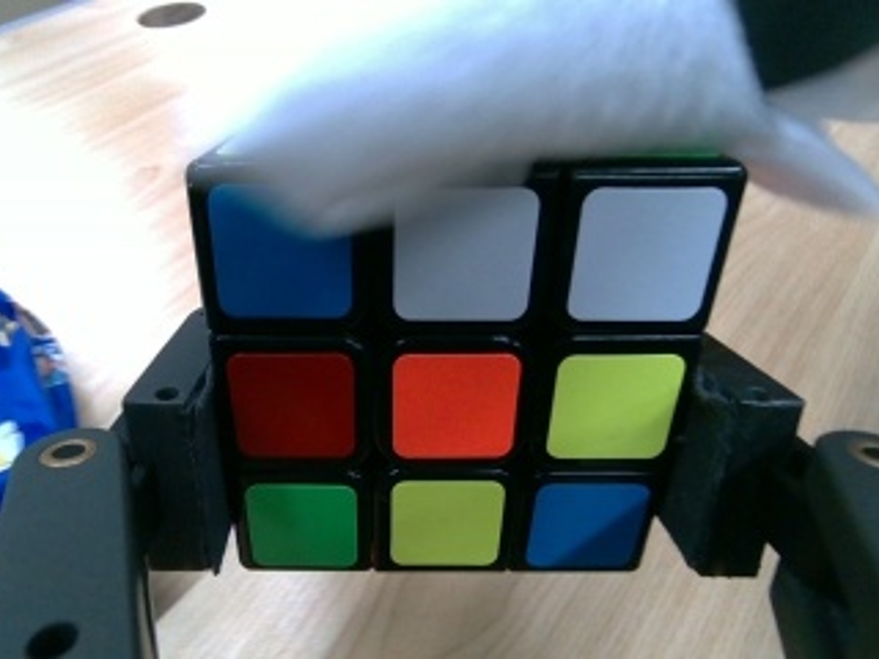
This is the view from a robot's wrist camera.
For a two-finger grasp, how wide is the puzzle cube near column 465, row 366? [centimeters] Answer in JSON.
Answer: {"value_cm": 5.8}
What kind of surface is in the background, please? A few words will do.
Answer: A light wood-grain surface
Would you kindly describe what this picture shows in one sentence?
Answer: A colourful puzzle cube with mixed-up stickers sits between two dark gripper fingers, with a blurry white object partly covering its top.
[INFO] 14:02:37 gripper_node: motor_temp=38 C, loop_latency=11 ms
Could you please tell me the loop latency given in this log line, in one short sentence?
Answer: The loop latency is 11 ms.
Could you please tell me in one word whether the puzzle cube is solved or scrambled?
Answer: Scrambled
